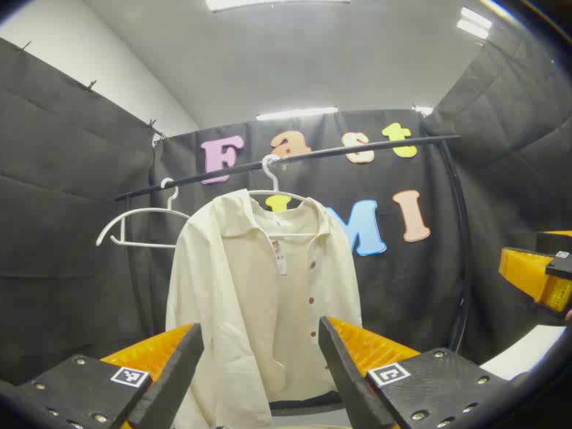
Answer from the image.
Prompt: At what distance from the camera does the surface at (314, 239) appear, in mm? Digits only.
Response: 488

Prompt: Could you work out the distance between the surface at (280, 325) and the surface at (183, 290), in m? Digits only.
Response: 0.224

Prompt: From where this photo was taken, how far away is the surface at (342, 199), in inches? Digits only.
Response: 47.3

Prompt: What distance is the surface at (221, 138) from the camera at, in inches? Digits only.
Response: 57.7

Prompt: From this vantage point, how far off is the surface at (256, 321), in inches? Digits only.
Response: 16.3

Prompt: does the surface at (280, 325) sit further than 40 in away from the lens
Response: no

